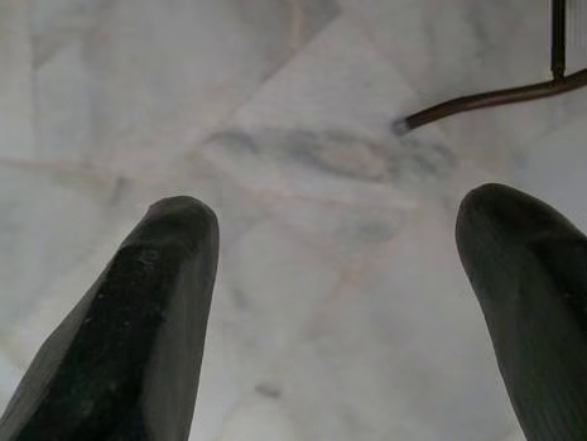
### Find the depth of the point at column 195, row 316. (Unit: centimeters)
~8 cm

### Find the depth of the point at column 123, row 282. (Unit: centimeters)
~7 cm

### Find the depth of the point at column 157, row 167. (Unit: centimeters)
~81 cm

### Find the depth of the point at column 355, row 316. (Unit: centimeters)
~70 cm

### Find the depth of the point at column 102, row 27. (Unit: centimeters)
~89 cm

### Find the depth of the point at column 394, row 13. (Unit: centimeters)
~85 cm

